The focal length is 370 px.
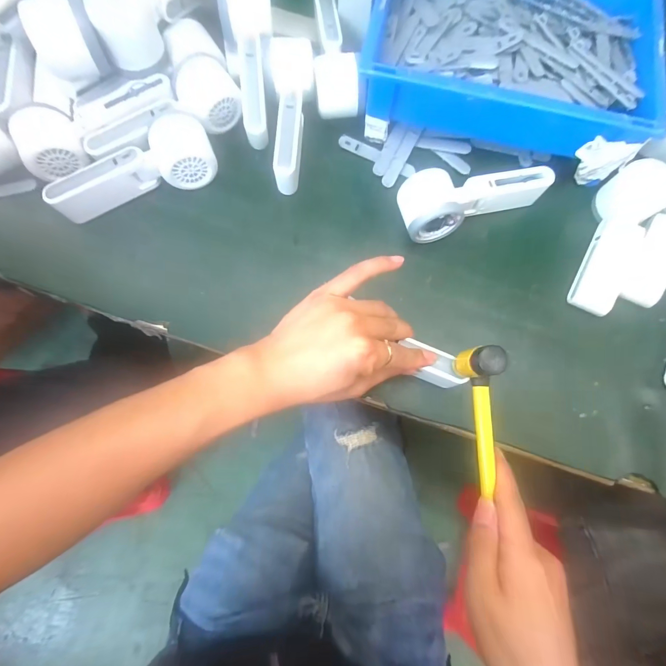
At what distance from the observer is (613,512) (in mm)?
490

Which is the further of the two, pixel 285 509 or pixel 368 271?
pixel 285 509

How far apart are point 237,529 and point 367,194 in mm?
432

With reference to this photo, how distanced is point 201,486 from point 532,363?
3.244ft

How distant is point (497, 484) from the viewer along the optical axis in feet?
0.914

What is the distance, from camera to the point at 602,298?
0.376 metres

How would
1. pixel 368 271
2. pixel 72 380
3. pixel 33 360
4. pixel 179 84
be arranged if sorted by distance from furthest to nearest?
pixel 33 360
pixel 72 380
pixel 179 84
pixel 368 271

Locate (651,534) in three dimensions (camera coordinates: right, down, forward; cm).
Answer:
(43.7, 27.7, 46.5)

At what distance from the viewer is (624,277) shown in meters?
0.375

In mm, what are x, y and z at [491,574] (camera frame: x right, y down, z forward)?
(113, 172, 244)

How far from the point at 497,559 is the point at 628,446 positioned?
0.214 m

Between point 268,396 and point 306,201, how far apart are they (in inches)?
9.62

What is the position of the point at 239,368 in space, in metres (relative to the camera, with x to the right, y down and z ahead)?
(-0.072, 0.029, 0.289)

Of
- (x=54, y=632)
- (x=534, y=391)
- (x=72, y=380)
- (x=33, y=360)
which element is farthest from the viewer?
(x=33, y=360)

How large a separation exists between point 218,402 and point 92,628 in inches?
42.90

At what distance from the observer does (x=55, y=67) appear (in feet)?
1.278

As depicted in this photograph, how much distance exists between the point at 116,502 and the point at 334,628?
0.289 metres

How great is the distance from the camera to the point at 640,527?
0.470 m

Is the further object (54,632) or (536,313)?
(54,632)

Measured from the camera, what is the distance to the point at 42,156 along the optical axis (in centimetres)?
39.0

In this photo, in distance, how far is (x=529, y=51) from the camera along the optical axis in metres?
0.383

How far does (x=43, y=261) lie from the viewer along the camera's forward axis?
0.408 meters

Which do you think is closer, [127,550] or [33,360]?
[127,550]
